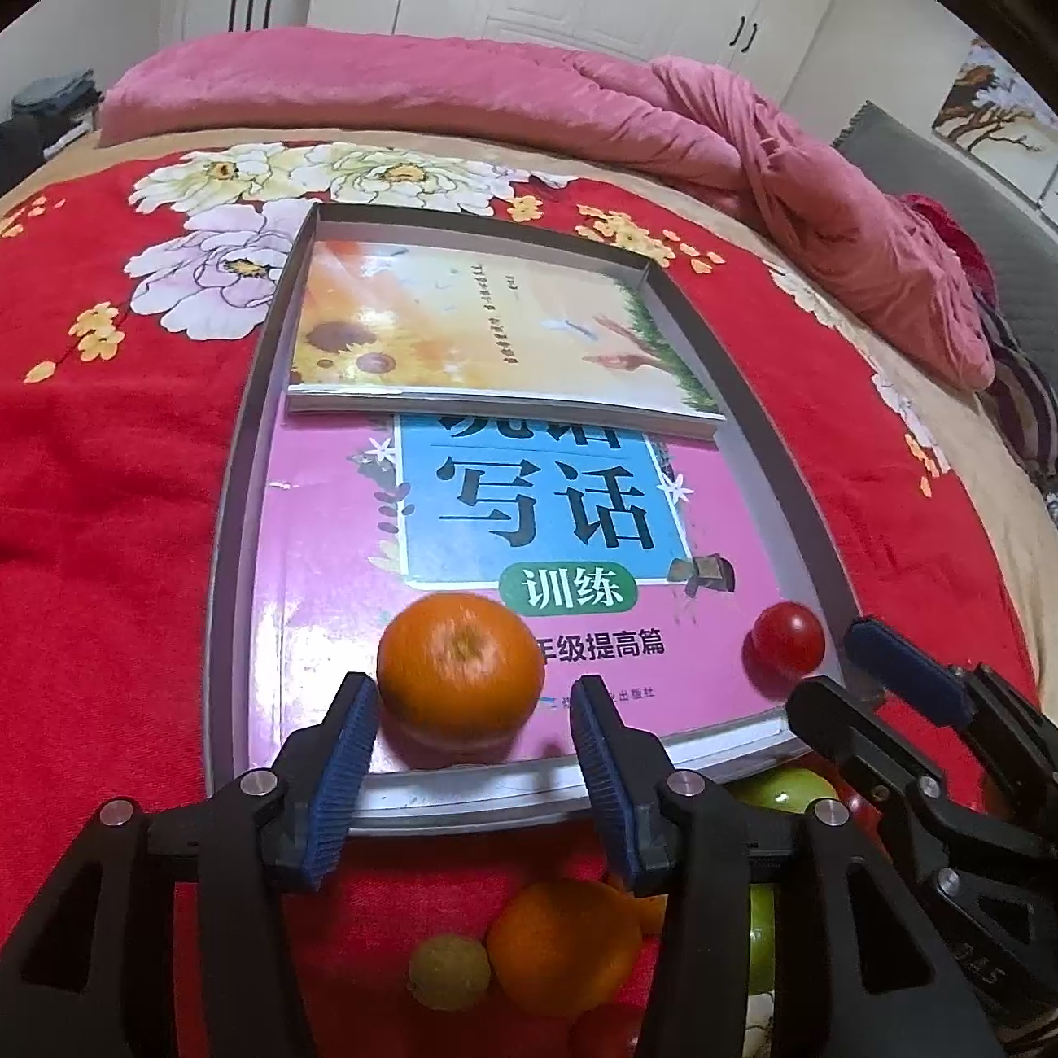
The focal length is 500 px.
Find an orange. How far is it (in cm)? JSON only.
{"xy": [460, 671], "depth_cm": 11.3}
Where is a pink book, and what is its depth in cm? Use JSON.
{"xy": [342, 570], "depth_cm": 15.4}
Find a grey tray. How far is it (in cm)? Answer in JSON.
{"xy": [229, 570], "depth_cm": 12.4}
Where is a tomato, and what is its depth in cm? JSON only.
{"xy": [788, 639], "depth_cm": 15.5}
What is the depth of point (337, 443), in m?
0.18
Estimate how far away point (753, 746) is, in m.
0.14
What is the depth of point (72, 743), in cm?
10.5
